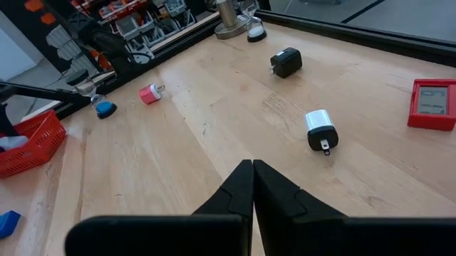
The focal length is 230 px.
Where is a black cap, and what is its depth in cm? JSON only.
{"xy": [80, 75], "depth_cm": 45.1}
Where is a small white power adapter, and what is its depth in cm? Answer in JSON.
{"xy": [322, 134], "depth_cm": 23.5}
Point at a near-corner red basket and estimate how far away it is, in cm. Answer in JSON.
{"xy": [41, 128], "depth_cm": 45.4}
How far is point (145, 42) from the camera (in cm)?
199.8
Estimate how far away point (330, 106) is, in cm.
29.4
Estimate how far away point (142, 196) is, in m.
0.297
